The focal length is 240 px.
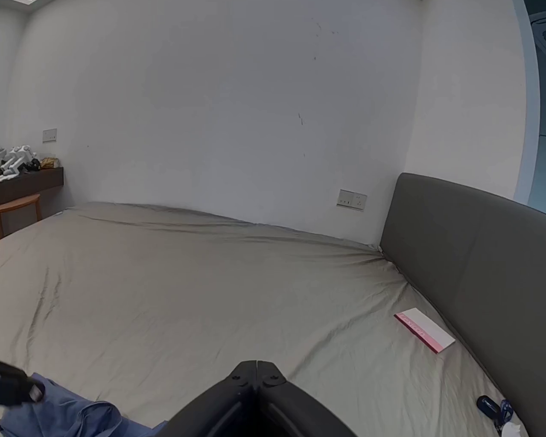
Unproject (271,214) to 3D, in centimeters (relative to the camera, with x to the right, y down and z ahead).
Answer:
(-1.0, -2.4, 143.7)

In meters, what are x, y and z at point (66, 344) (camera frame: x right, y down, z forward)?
(-0.453, 0.253, 0.345)

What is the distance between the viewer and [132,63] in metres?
1.177

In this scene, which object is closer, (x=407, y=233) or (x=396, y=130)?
(x=407, y=233)

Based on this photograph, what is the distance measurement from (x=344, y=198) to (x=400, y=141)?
20.31 inches

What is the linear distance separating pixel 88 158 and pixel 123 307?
1.347 meters

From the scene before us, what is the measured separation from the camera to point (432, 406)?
35.9 cm

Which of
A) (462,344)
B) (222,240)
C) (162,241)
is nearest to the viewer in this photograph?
(462,344)

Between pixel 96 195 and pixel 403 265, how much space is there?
194.1 cm

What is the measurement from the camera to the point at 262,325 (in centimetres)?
57.7

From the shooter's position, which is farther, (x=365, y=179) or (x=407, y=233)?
(x=365, y=179)

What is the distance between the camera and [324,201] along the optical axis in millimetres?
1420

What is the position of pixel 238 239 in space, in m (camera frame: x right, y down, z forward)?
(-0.163, 0.095, 1.132)

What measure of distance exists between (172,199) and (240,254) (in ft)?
2.305

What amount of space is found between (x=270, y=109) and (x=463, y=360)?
1427 mm

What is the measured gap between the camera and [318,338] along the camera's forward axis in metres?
0.558

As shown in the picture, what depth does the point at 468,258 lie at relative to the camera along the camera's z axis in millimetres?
690

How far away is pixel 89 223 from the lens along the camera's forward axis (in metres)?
1.015

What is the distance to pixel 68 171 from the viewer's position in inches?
52.28

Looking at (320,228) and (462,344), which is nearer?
(462,344)

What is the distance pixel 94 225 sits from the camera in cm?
98.9

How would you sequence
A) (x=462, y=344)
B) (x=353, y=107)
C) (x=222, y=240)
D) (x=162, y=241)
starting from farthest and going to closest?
1. (x=353, y=107)
2. (x=222, y=240)
3. (x=162, y=241)
4. (x=462, y=344)

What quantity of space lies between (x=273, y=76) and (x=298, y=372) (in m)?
1.384
